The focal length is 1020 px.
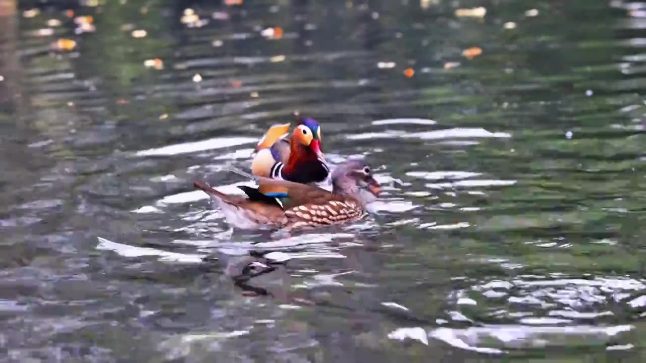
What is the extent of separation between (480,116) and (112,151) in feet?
12.7

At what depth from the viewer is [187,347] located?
5.42 m

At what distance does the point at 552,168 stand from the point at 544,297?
3140 mm

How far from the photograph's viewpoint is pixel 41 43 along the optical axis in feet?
62.5

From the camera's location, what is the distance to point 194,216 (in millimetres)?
7953

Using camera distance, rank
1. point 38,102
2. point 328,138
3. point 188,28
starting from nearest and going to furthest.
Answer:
point 328,138 → point 38,102 → point 188,28

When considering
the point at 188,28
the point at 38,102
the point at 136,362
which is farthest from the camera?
the point at 188,28

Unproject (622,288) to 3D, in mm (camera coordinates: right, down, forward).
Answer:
(1742, 624, 5926)

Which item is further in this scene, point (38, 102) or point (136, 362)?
point (38, 102)

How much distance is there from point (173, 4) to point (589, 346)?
21993 mm

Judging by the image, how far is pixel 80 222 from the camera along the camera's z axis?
25.4ft

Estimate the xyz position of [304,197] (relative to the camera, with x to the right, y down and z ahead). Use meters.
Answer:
(-0.14, 0.12, 7.66)

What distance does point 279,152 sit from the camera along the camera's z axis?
905 cm

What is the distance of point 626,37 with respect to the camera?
617 inches

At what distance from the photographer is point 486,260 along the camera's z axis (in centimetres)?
659

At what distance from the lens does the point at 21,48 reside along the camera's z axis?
18297mm

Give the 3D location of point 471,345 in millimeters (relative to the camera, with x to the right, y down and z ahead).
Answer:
(764, 844, 5254)

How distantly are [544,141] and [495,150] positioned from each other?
55cm

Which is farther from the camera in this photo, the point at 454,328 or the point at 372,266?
the point at 372,266

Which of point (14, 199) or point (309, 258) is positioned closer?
point (309, 258)

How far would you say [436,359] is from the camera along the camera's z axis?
202 inches

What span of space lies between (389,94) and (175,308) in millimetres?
6982

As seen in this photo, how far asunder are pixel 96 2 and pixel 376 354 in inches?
921
